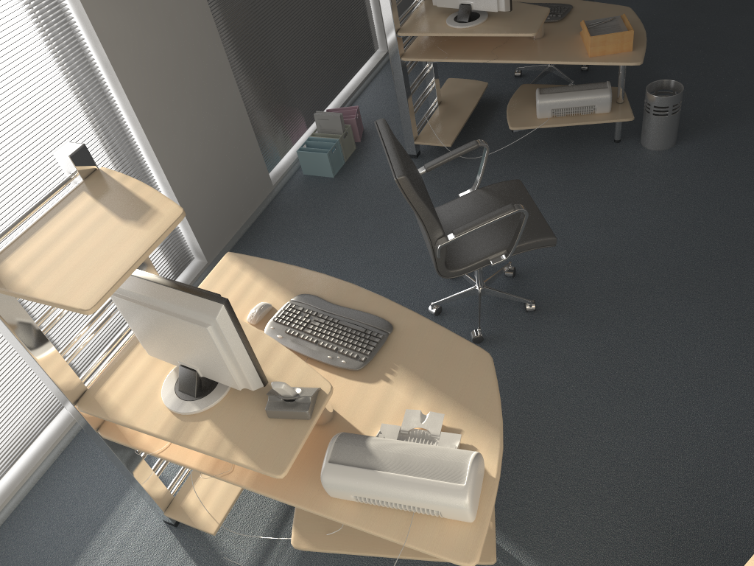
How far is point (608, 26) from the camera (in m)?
3.610
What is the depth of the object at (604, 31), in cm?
360.2
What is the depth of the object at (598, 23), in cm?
366.7
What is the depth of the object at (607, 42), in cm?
364.0
